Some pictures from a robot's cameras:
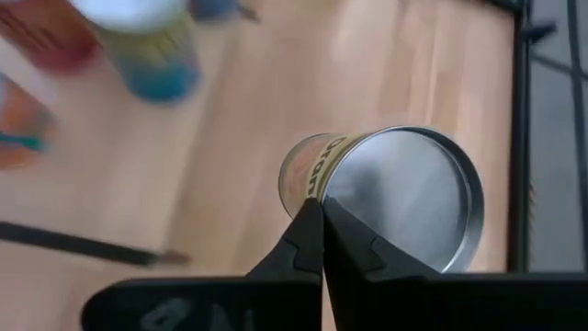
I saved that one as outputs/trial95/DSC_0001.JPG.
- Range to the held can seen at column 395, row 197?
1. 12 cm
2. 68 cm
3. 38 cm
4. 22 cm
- 1
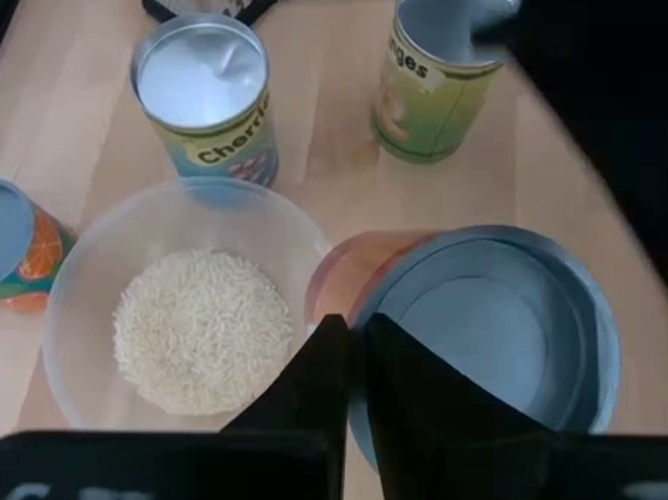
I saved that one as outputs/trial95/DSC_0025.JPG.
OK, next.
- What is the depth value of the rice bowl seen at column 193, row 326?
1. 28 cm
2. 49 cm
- 1
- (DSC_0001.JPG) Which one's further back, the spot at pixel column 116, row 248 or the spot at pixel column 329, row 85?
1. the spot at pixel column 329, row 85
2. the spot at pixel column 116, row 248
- 1
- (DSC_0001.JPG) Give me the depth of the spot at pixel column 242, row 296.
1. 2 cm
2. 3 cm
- 2
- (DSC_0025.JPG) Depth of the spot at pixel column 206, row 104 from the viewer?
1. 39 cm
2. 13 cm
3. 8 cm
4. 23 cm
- 4
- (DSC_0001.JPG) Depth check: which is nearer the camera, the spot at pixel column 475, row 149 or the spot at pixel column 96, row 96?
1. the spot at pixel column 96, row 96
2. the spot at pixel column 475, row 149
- 1
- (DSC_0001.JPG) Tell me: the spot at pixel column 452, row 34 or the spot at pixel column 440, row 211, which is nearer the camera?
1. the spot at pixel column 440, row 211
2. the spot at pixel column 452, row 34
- 1
